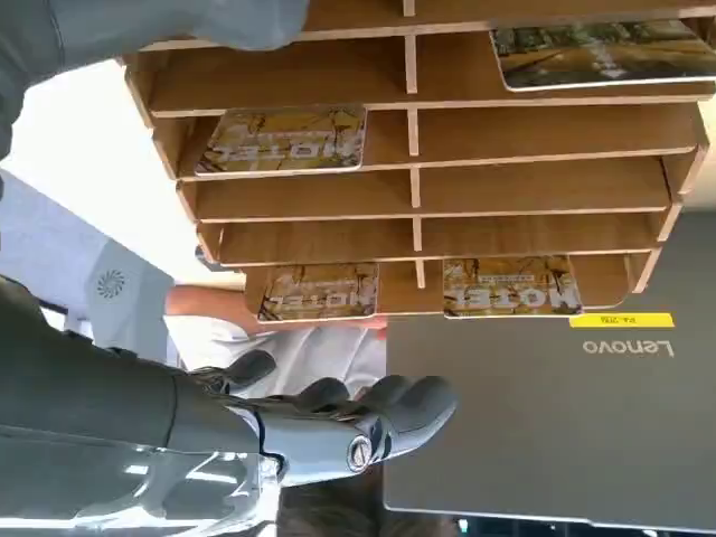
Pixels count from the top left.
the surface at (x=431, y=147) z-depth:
8 in
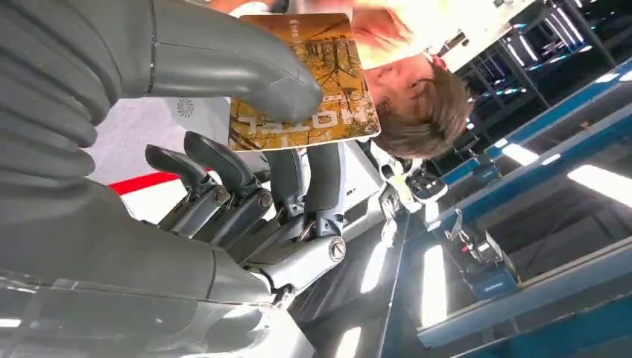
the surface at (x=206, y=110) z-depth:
56 in
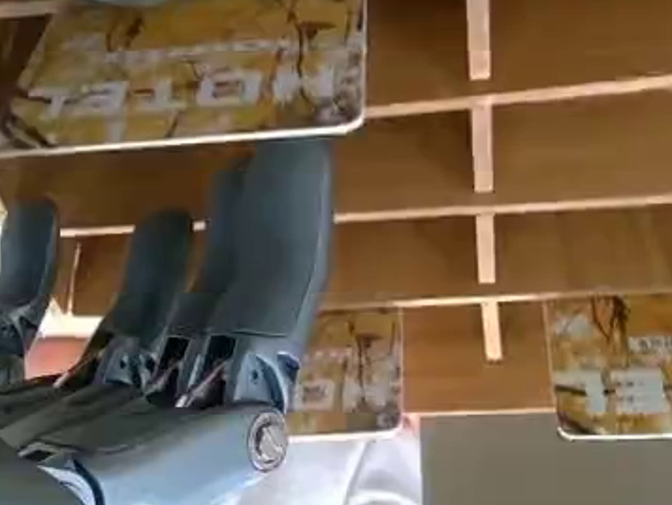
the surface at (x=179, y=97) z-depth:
5 in
